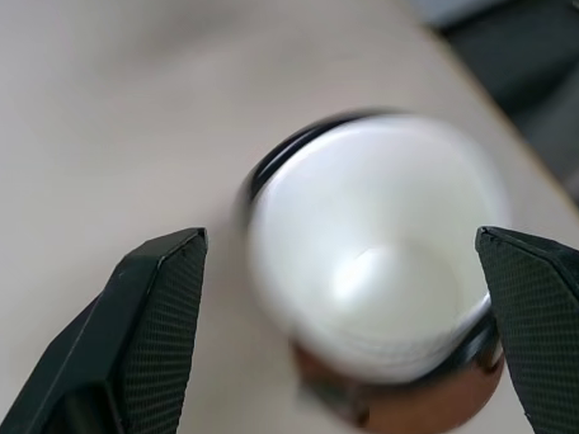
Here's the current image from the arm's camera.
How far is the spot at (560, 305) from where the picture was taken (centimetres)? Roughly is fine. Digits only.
7
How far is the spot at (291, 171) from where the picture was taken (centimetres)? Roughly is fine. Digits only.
17
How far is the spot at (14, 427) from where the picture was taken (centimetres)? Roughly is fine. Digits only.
6
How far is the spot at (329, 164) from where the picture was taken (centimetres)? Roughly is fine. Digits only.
18
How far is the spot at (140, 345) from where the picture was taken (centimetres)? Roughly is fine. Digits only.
7
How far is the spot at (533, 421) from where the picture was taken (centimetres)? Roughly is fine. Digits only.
8
